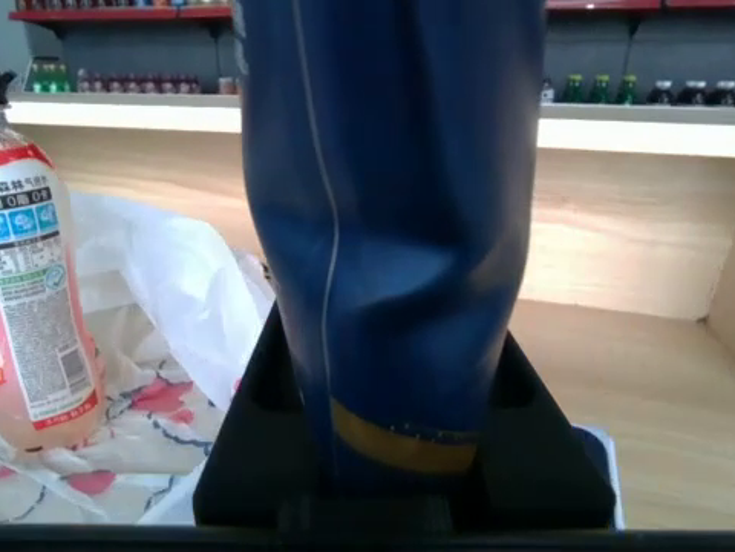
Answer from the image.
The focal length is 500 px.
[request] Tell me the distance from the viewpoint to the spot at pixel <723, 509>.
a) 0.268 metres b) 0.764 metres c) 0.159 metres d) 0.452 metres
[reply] a
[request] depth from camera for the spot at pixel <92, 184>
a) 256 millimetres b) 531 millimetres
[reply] b
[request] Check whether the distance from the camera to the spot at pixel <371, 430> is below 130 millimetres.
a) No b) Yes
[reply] b
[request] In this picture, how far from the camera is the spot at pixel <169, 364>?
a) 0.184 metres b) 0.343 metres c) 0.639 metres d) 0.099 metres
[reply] b
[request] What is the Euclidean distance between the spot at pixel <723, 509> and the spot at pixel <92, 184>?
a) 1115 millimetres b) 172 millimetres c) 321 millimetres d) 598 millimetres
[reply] d
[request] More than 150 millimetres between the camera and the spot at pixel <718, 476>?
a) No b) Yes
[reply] b
